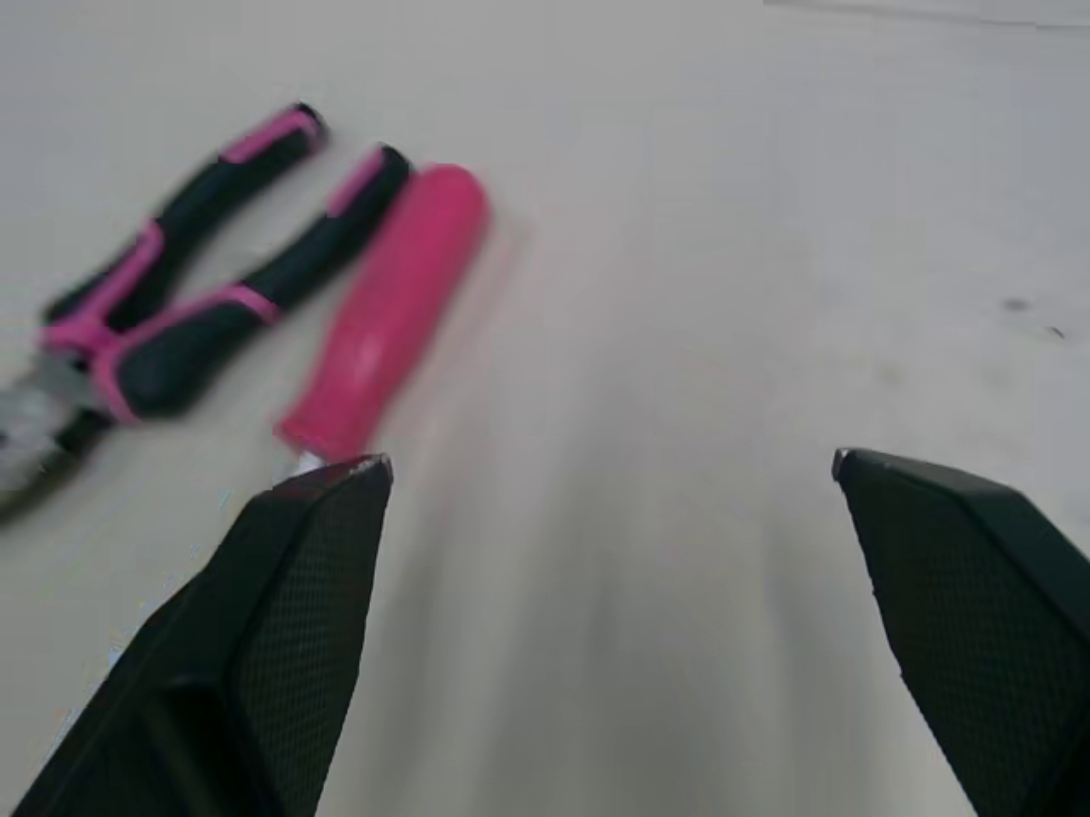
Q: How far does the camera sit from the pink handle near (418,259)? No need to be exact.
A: The pink handle near (418,259) is at a depth of 16 cm.
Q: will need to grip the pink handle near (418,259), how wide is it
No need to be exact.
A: The estimated width of the pink handle near (418,259) is 2 cm.
